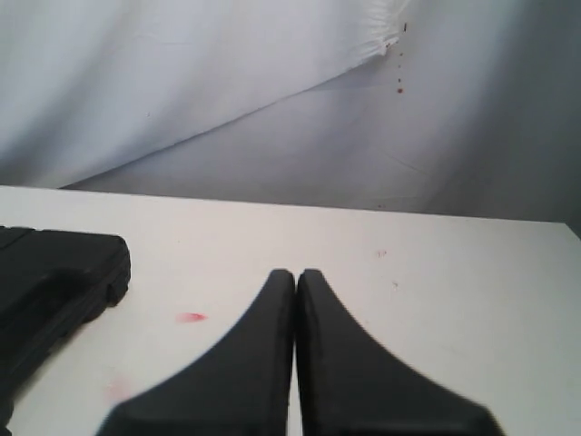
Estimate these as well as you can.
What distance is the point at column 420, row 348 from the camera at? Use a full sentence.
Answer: The camera is separated from the point at column 420, row 348 by 43.5 cm.
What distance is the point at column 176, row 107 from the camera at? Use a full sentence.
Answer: The camera is separated from the point at column 176, row 107 by 95.0 cm.
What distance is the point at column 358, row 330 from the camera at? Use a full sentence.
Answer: The camera is separated from the point at column 358, row 330 by 8.6 cm.
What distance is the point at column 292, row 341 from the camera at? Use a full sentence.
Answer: The camera is separated from the point at column 292, row 341 by 10.3 cm.
